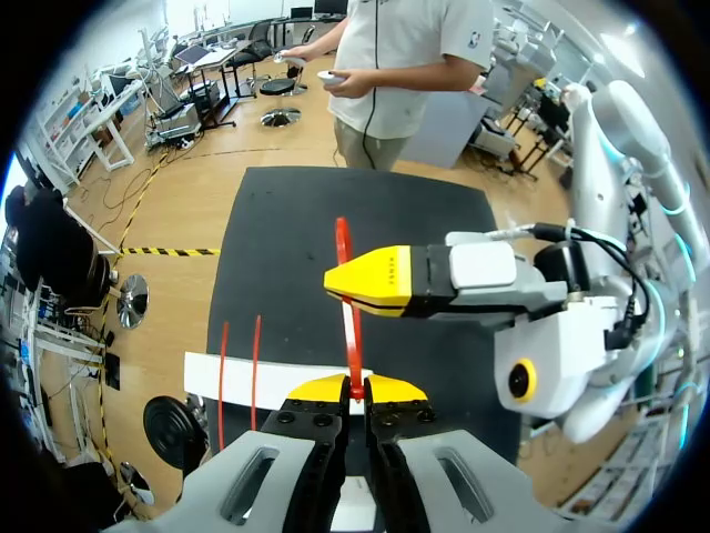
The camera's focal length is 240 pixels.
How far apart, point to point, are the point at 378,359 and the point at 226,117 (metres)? approx. 2.61 meters
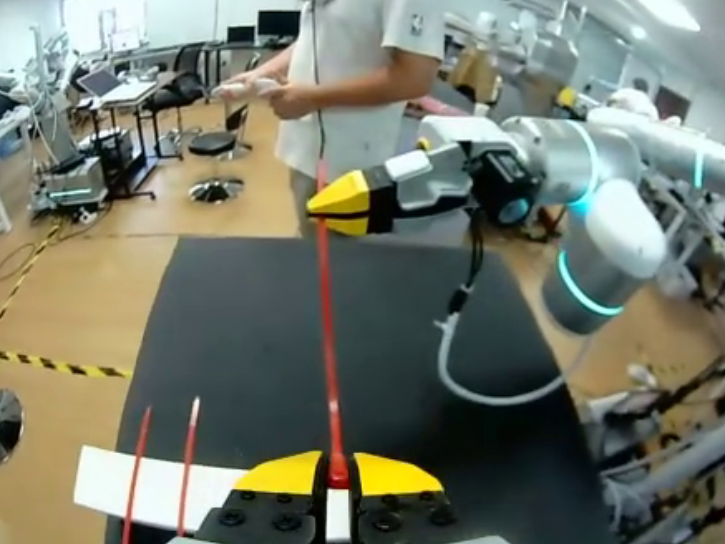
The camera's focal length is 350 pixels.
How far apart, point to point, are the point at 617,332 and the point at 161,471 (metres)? approx. 2.41 meters
